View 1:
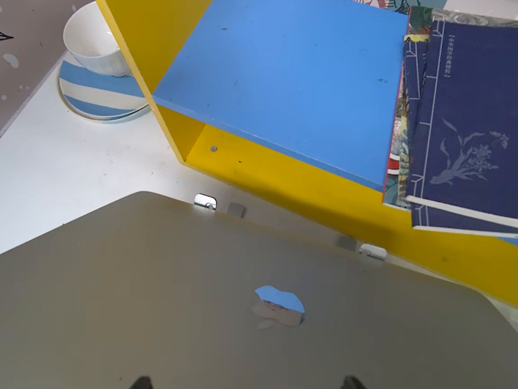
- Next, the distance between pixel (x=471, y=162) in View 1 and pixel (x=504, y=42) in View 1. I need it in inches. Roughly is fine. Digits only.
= 5
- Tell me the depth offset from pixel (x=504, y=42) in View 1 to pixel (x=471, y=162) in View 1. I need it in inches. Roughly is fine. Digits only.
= -2
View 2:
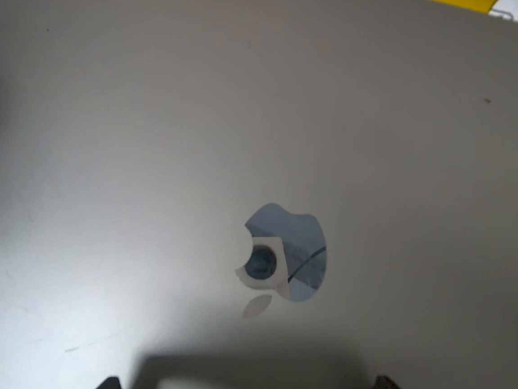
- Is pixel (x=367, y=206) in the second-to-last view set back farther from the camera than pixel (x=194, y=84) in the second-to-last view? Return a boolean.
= true
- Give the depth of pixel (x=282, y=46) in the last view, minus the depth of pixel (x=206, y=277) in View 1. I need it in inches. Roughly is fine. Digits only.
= -3
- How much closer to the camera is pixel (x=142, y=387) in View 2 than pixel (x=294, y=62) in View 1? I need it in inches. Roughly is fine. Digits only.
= 10
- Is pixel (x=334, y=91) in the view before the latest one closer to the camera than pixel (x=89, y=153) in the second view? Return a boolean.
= false
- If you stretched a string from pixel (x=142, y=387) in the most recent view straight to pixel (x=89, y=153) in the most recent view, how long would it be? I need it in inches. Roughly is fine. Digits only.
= 3
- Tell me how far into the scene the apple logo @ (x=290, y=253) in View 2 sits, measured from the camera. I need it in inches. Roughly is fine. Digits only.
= 4
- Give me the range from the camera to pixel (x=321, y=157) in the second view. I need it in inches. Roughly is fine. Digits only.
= 4
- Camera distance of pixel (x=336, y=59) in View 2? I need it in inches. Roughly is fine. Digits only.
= 5
